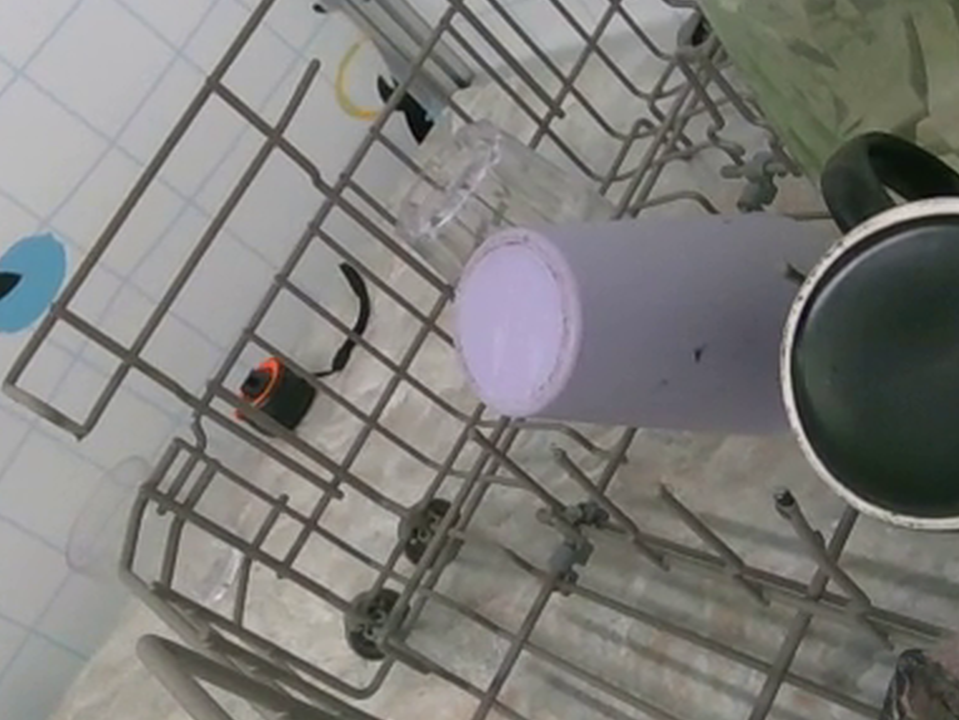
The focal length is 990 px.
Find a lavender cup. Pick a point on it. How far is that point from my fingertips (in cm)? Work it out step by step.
Where the fingertips would meet: at (400, 708), depth ≈ 9.5 cm
Lavender cup: at (645, 323), depth ≈ 29.1 cm
Forward = object depth - fingertip depth = 29.1 - 9.5 = 19.6 cm
Right of the fingertips ≈ 7.6 cm
Down from the fingertips ≈ -4.2 cm
Straight-line distance = √(forward² + right² + down²) = √(19.6² + 7.6² + (-4.2)²) = 21.4 cm
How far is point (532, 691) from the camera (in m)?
0.421
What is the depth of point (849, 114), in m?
0.318
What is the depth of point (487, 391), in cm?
32.6
